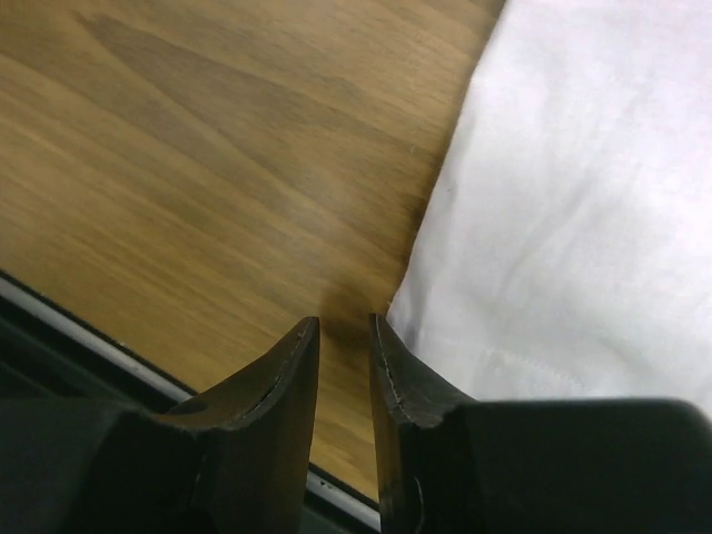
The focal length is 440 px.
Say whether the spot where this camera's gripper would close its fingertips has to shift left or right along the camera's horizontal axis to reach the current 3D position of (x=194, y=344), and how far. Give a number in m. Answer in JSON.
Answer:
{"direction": "left", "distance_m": 0.061}

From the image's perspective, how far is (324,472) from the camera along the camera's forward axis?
185 mm

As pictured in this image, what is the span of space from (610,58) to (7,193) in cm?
21.7

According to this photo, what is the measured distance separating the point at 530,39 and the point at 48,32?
15.7 cm

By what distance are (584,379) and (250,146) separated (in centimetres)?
13.9

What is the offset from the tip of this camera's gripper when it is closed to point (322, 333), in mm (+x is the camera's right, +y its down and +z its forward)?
(-8, 4, 16)

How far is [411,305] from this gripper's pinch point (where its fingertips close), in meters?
0.025

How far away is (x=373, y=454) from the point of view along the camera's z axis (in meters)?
0.177

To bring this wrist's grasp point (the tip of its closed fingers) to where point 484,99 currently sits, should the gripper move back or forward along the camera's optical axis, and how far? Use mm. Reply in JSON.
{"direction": "back", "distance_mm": 19}

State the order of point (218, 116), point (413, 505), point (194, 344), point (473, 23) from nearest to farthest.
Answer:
point (413, 505) → point (473, 23) → point (218, 116) → point (194, 344)

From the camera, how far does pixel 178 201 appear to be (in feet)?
0.526

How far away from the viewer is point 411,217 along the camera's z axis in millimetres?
147

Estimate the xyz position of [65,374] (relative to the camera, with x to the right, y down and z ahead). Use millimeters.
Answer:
(-129, 46, 192)

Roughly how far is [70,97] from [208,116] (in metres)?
0.053

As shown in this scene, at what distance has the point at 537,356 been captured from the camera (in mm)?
150

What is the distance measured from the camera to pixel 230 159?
15.2 centimetres

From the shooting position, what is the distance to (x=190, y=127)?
15.1 cm

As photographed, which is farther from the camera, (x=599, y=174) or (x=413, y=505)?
(x=599, y=174)

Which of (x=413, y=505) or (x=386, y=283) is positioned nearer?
(x=413, y=505)

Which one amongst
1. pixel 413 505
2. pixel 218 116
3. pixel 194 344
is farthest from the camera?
pixel 194 344

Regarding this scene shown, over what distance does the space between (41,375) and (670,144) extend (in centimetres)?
25.3

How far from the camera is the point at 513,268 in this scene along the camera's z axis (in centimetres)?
14.3

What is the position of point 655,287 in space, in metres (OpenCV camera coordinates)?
(0.094, 0.005, 0.137)

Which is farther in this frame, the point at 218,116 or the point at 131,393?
the point at 131,393

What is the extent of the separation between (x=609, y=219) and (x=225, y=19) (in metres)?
0.135

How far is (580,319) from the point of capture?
0.472ft

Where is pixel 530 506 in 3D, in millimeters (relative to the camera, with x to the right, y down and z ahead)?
(11, 16, 29)
